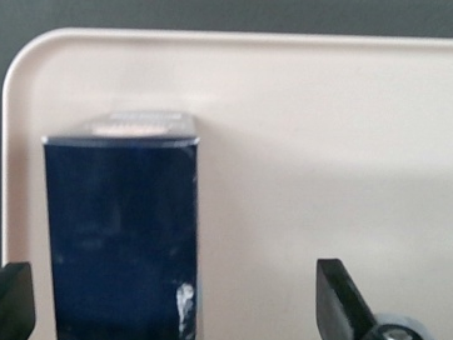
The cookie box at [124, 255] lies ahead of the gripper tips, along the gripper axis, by 0.7 centimetres.
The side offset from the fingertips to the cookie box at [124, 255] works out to 1.7 centimetres to the left.
